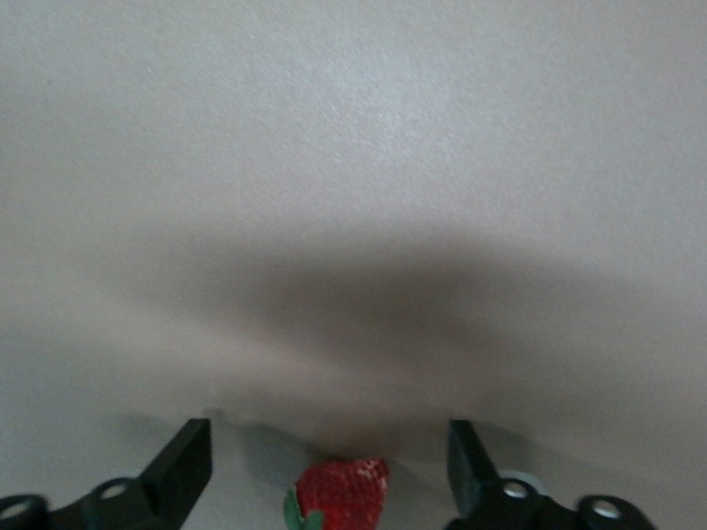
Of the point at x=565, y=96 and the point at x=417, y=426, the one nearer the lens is the point at x=565, y=96.
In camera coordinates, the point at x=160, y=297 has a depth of 0.149 metres.
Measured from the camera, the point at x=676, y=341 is 0.139 metres away.
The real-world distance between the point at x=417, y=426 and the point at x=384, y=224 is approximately 0.072 metres.
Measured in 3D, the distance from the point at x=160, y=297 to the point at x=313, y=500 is 0.085 metres.
